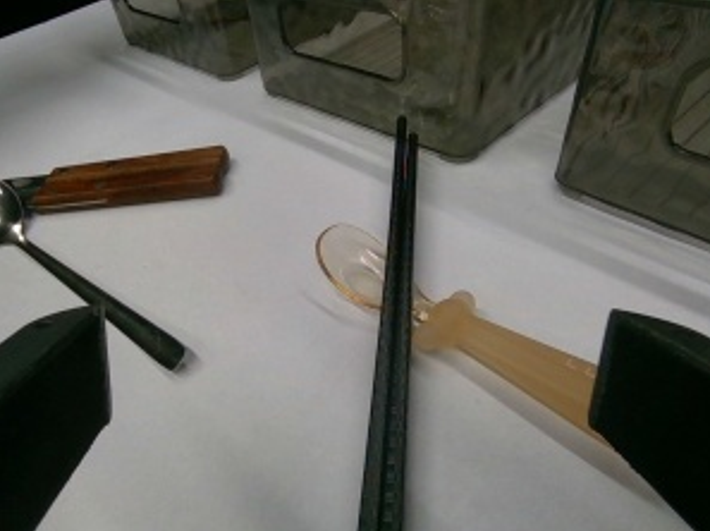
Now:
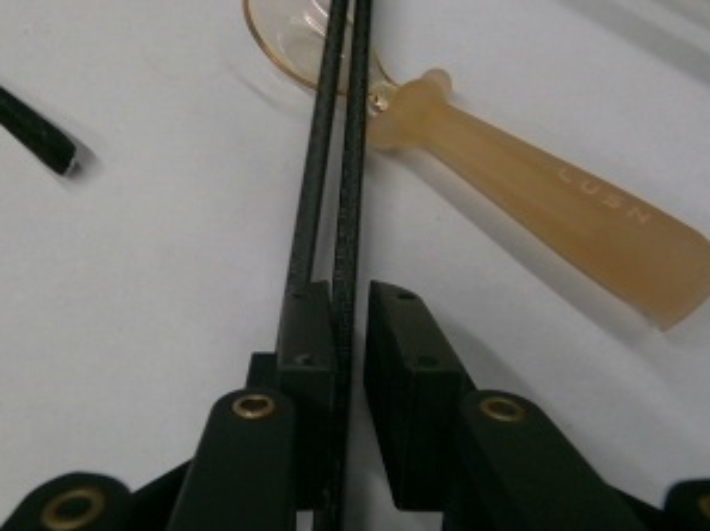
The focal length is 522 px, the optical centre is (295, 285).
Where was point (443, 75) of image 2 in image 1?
[467, 295]
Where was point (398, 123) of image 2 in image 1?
[436, 329]
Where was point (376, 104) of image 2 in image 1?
[418, 316]
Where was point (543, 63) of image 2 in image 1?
[542, 286]
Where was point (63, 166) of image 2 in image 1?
[173, 363]
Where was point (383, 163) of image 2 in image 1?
[427, 361]
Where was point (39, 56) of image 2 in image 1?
[155, 284]
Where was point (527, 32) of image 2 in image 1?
[525, 265]
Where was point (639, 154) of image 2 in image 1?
hidden
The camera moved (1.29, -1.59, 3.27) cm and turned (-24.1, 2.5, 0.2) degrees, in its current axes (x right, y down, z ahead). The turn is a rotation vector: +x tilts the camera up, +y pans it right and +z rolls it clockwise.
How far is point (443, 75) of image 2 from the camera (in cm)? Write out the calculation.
In image 1: (467, 295)
Lens distortion: small
Without the rotation = (467, 295) rotated by (24.1, -2.5, -0.2) degrees = (455, 64)
Shift in x = 455 - 443 = 12 px
Pixels from centre = 455 - 295 = 160 px
Depth = (focal length * move right - pixels from centre * move ahead) / shift = (522 * 1.29 - 160 * 3.27) / 12 = (673.38 - 523.2) / 12 = 150.18 / 12 = 12.5 cm
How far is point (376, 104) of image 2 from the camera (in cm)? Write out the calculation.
In image 1: (418, 316)
Lens distortion: small
Without the rotation = (418, 316) rotated by (24.1, -2.5, -0.2) degrees = (401, 88)
Shift in x = 401 - 376 = 25 px
Pixels from centre = 401 - 295 = 106 px
Depth = (focal length * move right - pixels from centre * move ahead) / shift = (522 * 1.29 - 106 * 3.27) / 25 = (673.38 - 346.62) / 25 = 326.76 / 25 = 13.1 cm
